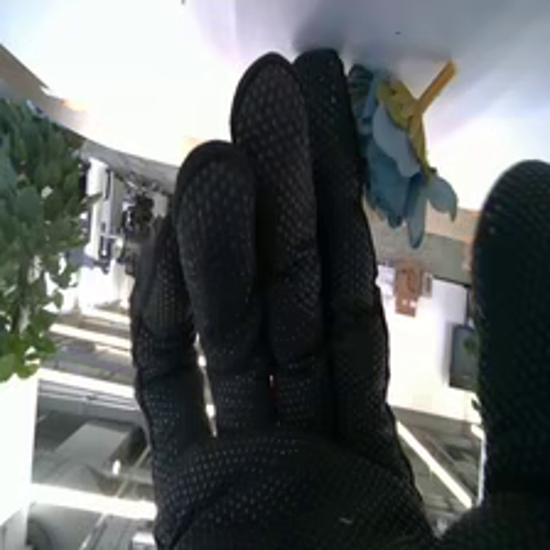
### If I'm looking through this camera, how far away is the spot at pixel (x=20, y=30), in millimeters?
151

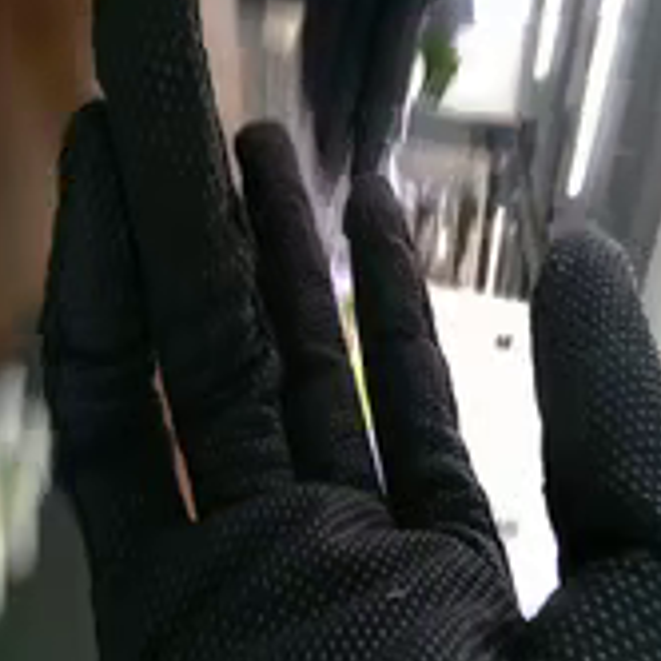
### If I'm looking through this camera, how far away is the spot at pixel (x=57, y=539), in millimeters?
246

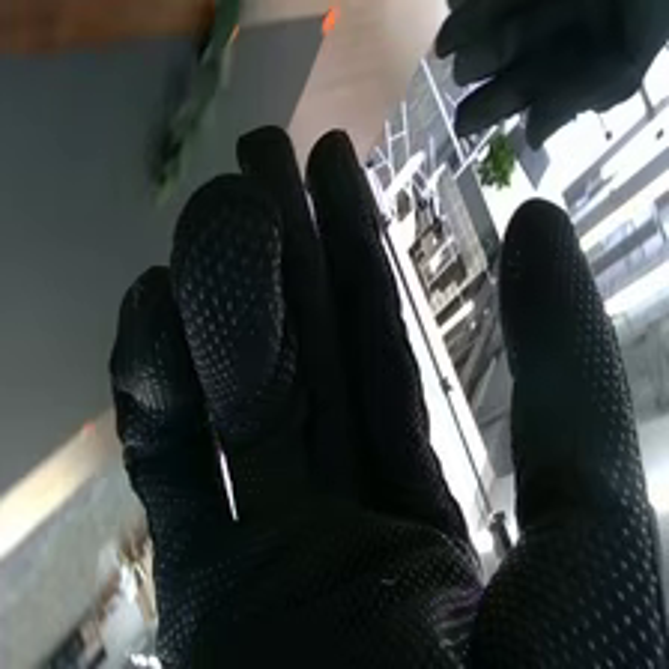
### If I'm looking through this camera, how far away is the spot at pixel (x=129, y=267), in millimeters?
227

